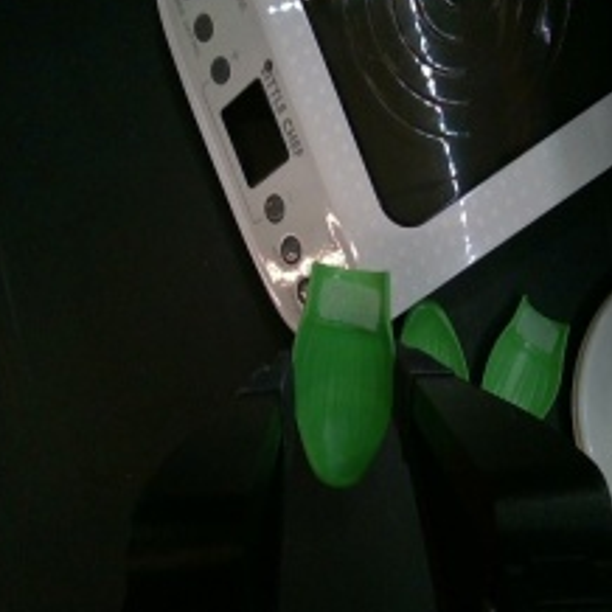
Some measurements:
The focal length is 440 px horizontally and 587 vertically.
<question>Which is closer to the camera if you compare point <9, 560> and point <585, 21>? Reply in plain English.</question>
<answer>Point <585, 21> is closer.</answer>
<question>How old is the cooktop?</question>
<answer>The photo can't show how old the cooktop is.</answer>
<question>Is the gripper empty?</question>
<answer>No, it isn't.</answer>
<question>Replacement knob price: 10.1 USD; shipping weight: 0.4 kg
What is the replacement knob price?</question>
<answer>The replacement knob price is 10.1 USD.</answer>
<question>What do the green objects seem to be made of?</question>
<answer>Green plastic</answer>
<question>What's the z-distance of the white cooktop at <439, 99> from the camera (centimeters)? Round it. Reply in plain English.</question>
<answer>Roughly 18 centimetres.</answer>
